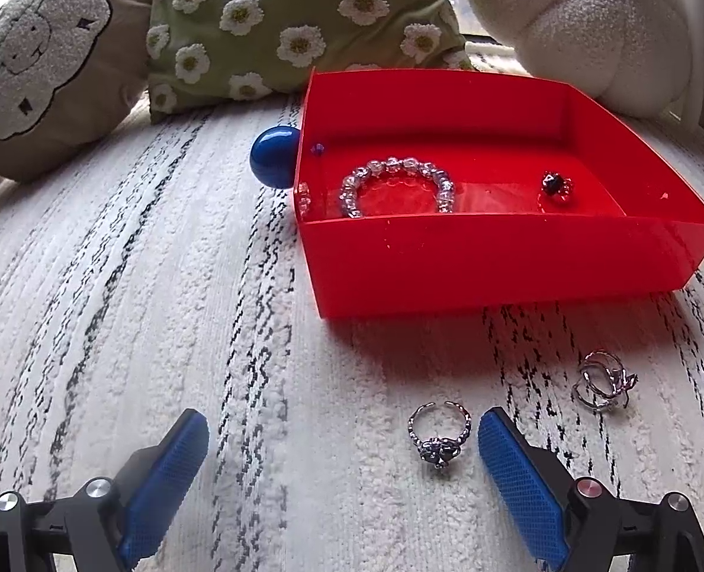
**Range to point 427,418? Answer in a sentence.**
The picture puts point 427,418 at a depth of 120mm.

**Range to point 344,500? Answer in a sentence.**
The picture puts point 344,500 at a depth of 103mm.

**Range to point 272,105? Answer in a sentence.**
The picture puts point 272,105 at a depth of 339mm.

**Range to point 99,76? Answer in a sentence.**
The picture puts point 99,76 at a depth of 299mm.

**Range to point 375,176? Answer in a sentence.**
The picture puts point 375,176 at a depth of 216mm.

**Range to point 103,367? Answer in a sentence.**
The picture puts point 103,367 at a depth of 142mm.

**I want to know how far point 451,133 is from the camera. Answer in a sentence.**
From where the picture was taken, point 451,133 is about 254mm away.

